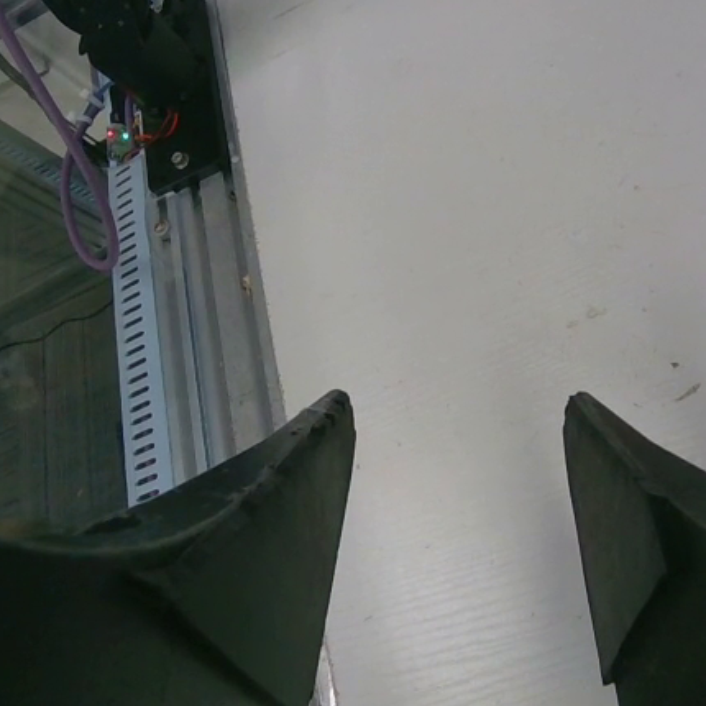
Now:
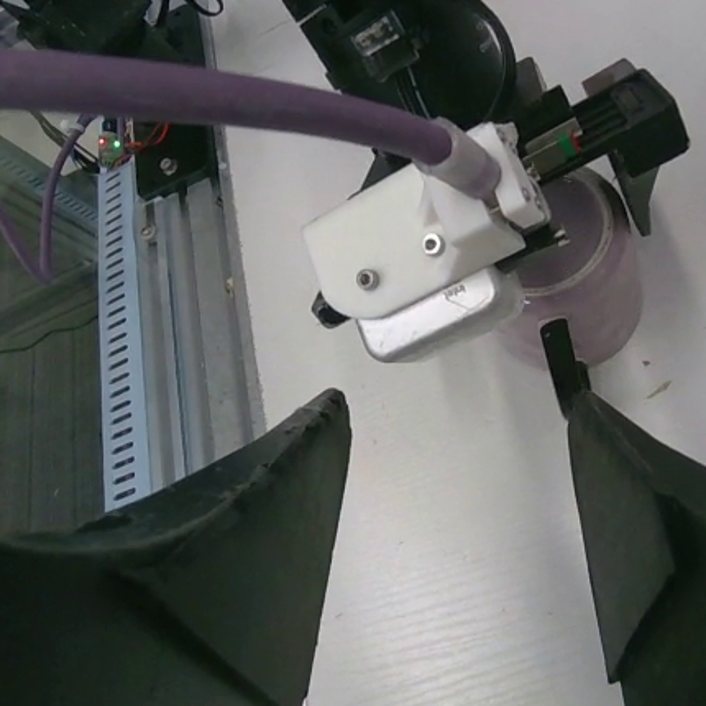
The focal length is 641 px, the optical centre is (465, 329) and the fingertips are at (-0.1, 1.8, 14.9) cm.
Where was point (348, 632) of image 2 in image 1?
[377, 636]
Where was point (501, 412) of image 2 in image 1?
[524, 415]
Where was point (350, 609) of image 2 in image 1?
[378, 613]
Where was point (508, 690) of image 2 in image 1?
[538, 694]
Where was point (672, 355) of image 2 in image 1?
[701, 357]
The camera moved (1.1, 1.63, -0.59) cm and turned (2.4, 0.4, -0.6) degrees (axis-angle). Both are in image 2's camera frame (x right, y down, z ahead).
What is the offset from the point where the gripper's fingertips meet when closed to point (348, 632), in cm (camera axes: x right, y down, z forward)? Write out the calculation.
Same point in image 1: (377, 636)
Lens distortion: small
With the camera's turn undone = (377, 636) rotated by (-2.4, -0.4, 0.6) degrees = (367, 669)
Shift in y = 669 − 632 = 37 px
Pixels from centre = 669 − 329 = 340 px
Depth = (focal length × move down − pixels from centre × move ahead) ÷ shift = (641 × 1.63 − 340 × (-0.59)) ÷ 37 = (1044.83 − (-200.6)) ÷ 37 = 1245.43 ÷ 37 = 33.7 cm
Right of the camera ≈ -6.1 cm
Down from the camera ≈ 16.1 cm
Offset = (right, down, depth) − fingertips = (-6.1, 16.1, 33.7) − (-0.1, 1.8, 14.9) = (-6.0, 14.3, 18.8) cm
Between the fingers? no
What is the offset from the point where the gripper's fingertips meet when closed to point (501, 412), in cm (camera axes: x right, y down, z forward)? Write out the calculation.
Same point in image 1: (524, 415)
Lens distortion: small
With the camera's turn undone = (524, 415) rotated by (-2.4, -0.4, 0.6) degrees = (519, 443)
Shift in y = 443 − 412 = 31 px
Pixels from centre = 443 − 329 = 114 px
Depth = (focal length × move down − pixels from centre × move ahead) ÷ shift = (641 × 1.63 − 114 × (-0.59)) ÷ 31 = (1044.83 − (-67.26)) ÷ 31 = 1112.09 ÷ 31 = 35.9 cm
Right of the camera = (x − centre x) × depth ÷ focal length = (501 − 465) × 35.9 ÷ 641 = 2.0 cm
Down from the camera = (y − centre y) × depth ÷ focal length = (412 − 329) × 35.9 ÷ 641 = 4.6 cm
Offset = (right, down, depth) − fingertips = (2.0, 4.6, 35.9) − (-0.1, 1.8, 14.9) = (2.1, 2.8, 21.0) cm
Between the fingers? no
